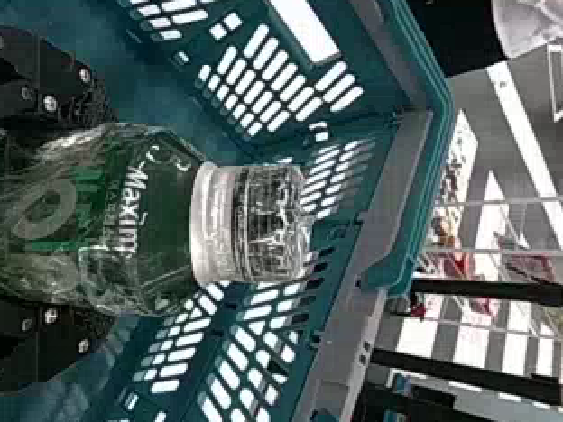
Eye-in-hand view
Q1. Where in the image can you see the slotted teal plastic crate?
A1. (424, 174)

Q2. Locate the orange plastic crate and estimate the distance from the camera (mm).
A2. no orange plastic crate in view

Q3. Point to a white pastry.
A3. not in the image

